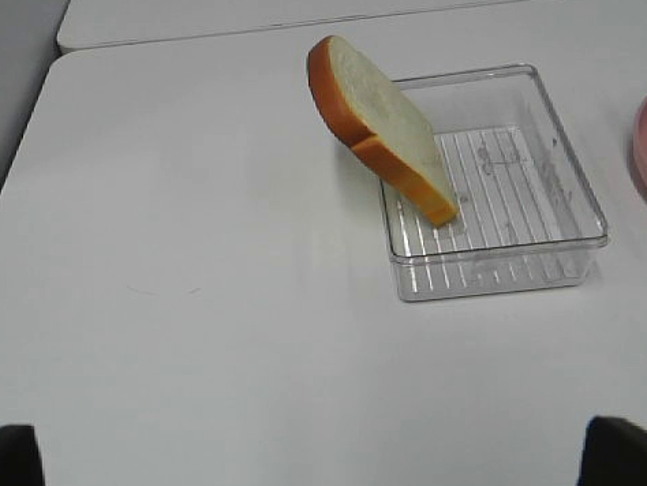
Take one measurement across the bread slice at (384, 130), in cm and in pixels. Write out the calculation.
True size ≈ 14.4 cm
Opposite edges: (309, 54), (456, 202)
Apparent size = sqrt((456 - 309)^2 + (202 - 54)^2) = 209 px
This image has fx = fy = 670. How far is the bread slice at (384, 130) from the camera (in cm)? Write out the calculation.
Distance from the camera = focal length * true size / apparent size = 670 * 14.4 / 209 = 46.2 cm
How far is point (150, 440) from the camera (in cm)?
40.0
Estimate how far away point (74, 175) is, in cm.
56.8
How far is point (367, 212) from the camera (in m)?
0.506
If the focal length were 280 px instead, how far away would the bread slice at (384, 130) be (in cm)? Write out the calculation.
Distance from the camera = focal length * true size / apparent size = 280 * 14.4 / 209 = 19.3 cm
